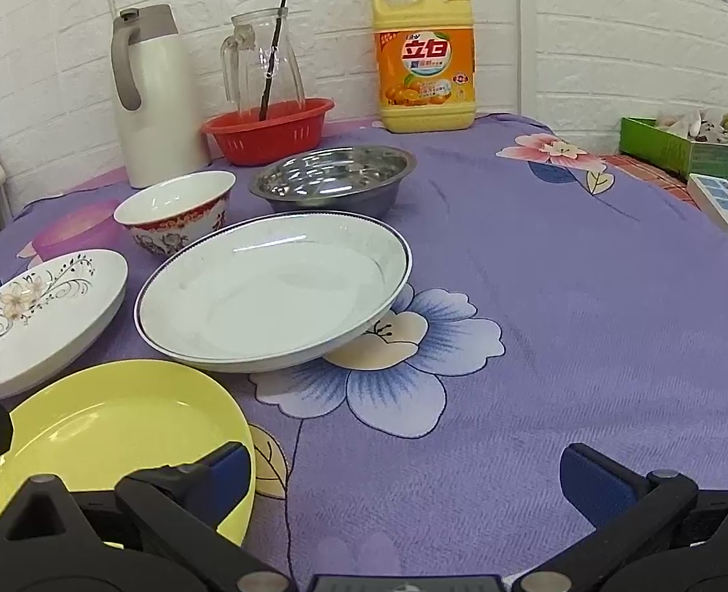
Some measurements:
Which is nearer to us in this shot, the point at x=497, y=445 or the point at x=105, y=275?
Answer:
The point at x=497, y=445
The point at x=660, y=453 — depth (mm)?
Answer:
177 millimeters
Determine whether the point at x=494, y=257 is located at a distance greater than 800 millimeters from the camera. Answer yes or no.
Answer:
No
